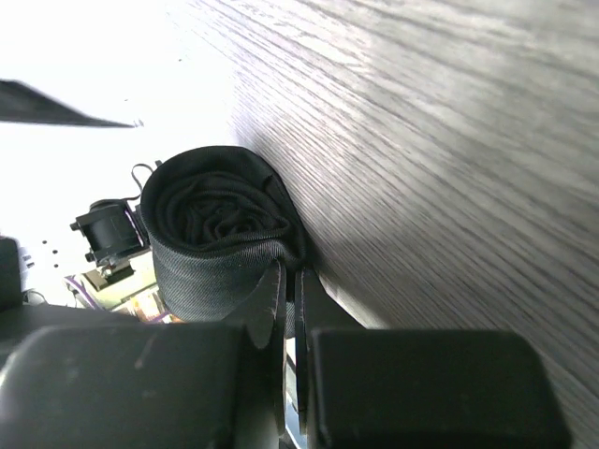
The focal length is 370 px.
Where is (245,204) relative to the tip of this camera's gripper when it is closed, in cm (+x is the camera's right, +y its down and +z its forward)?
(-2.0, -2.6, 0.2)

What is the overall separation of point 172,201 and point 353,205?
82 mm

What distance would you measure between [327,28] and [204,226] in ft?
0.307

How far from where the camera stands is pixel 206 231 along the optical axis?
5.77 inches

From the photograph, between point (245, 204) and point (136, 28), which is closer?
point (245, 204)

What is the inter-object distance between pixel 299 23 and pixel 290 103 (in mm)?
25

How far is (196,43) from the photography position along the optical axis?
162mm

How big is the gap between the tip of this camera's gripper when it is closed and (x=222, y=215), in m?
0.037

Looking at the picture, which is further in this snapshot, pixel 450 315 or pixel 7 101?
pixel 7 101

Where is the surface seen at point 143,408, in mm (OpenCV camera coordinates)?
(-13, 15, 30)

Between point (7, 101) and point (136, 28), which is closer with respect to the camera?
point (7, 101)

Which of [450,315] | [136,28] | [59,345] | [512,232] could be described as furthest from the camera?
[136,28]

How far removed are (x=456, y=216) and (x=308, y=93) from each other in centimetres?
5.1

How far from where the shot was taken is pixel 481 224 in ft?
0.211

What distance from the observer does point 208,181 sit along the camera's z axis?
0.155m

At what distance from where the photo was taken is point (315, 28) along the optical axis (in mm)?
82

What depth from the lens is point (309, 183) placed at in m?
0.122

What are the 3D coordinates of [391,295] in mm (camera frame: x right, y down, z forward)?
(26, 21, 106)

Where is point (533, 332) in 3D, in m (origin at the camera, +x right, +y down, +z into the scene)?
(0.042, 0.019, 0.065)

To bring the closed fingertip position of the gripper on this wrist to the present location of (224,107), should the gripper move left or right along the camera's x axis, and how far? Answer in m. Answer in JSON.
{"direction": "left", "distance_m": 0.032}

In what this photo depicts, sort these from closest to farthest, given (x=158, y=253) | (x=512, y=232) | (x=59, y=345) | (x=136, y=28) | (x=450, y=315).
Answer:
(x=59, y=345), (x=512, y=232), (x=450, y=315), (x=158, y=253), (x=136, y=28)

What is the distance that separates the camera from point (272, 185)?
0.146 m

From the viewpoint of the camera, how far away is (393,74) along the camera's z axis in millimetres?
67

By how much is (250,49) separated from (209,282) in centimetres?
8.4

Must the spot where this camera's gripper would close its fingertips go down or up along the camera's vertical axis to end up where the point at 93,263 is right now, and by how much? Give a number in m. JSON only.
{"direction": "down", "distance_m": 0.036}

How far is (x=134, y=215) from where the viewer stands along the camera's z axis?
54.8cm

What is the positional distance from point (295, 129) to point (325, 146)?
0.016 m
